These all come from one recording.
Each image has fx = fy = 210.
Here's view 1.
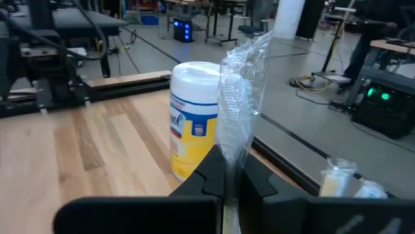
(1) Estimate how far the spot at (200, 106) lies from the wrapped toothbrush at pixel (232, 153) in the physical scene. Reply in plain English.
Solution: roughly 23.0 cm
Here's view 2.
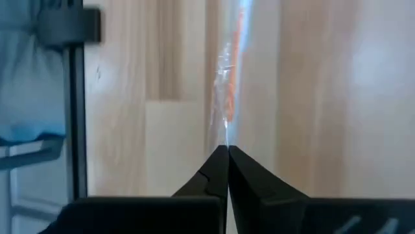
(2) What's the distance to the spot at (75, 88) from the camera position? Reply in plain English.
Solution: Approximately 16.5 cm.
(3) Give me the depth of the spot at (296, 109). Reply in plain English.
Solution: The spot at (296, 109) sits about 12.0 cm away.
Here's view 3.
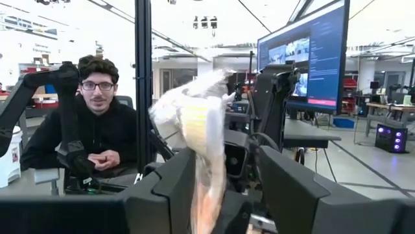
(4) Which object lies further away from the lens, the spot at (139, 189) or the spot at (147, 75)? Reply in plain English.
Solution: the spot at (147, 75)
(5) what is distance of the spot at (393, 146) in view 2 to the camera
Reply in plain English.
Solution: It's 10.8 cm away.
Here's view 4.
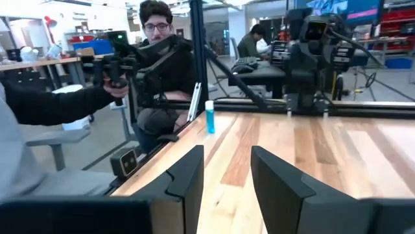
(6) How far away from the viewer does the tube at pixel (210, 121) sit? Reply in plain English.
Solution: 60.6 cm, roughly.
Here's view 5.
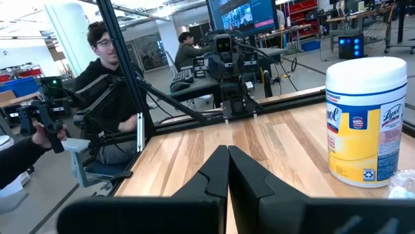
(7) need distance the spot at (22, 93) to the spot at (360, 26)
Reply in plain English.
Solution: My estimate is 638.7 cm.
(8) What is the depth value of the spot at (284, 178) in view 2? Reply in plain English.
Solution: About 12.4 cm from the camera.
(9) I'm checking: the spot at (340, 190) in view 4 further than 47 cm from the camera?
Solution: no
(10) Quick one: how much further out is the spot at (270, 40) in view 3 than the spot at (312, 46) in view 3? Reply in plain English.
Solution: Around 34.2 cm deeper.
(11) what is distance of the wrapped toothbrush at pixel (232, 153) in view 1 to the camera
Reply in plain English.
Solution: Looks like 9.1 cm.
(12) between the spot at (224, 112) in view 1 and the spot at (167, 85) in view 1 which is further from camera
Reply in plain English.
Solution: The spot at (167, 85) in view 1 sits farther back.
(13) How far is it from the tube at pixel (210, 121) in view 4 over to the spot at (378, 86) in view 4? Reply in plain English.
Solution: Just about 470.3 cm.
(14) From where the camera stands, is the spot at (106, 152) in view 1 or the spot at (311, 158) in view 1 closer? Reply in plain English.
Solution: The spot at (106, 152) in view 1, by the look of it.
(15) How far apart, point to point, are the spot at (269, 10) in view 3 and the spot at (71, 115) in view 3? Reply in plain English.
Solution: Roughly 473.5 cm.
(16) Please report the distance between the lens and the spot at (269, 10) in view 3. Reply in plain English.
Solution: Depth: 443.9 cm.
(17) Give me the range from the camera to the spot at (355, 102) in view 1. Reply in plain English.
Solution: About 269.1 cm from the camera.
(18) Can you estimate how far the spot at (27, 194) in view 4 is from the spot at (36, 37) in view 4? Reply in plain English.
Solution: roughly 336.7 cm
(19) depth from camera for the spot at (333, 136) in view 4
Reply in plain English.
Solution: The depth is 54.1 cm.
